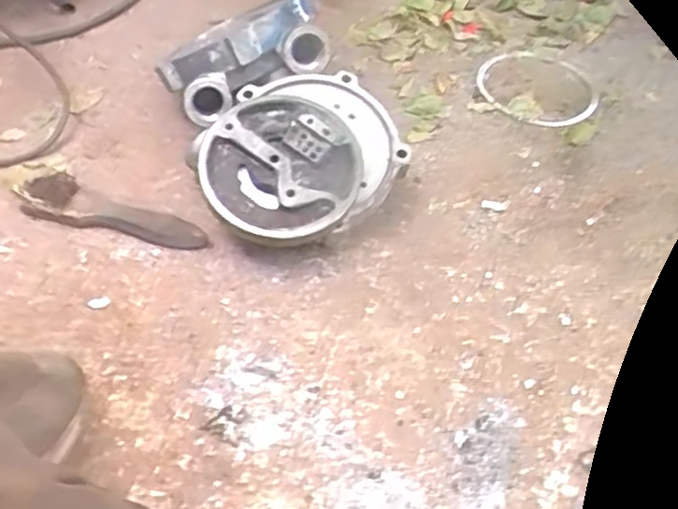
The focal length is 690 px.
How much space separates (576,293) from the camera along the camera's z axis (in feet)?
2.146

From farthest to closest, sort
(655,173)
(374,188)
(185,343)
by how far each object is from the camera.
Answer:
(655,173) → (374,188) → (185,343)

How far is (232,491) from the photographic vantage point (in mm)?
518

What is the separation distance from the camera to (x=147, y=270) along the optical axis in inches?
25.48

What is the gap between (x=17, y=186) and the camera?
2.276ft

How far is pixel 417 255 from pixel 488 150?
175 millimetres

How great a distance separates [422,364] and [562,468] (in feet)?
0.458

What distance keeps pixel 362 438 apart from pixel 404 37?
56.4cm

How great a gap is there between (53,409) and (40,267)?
0.648 ft

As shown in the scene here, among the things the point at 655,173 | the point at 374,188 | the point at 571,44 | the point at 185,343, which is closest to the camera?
the point at 185,343

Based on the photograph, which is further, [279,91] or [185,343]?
[279,91]

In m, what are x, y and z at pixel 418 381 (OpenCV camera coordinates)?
(0.068, 0.109, 0.591)

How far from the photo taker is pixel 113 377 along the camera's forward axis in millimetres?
573

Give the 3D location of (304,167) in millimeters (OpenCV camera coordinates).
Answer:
(-33, -82, 645)

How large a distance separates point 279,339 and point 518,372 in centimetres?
21.2

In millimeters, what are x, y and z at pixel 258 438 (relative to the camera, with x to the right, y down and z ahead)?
(-64, 146, 545)

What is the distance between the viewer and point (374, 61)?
89.0cm

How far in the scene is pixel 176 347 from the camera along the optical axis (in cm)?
59.6

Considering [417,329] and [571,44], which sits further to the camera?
[571,44]

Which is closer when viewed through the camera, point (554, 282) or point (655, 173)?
point (554, 282)

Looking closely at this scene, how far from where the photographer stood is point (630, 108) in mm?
841

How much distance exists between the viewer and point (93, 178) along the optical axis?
72.0 centimetres

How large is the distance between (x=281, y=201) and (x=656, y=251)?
0.383 meters
